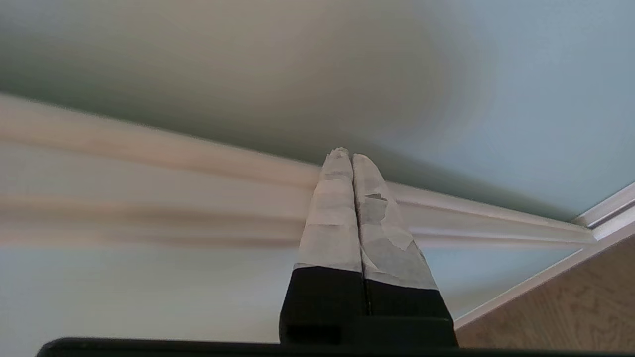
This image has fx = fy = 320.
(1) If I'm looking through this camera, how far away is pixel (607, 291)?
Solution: Around 554 mm.
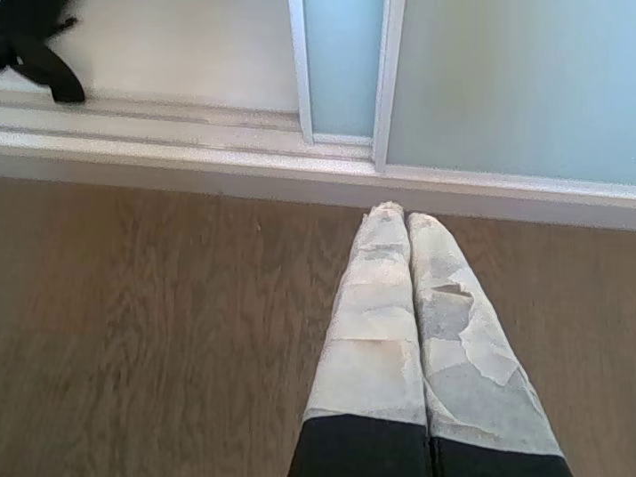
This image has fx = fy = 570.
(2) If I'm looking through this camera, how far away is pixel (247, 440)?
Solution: Around 693 mm.
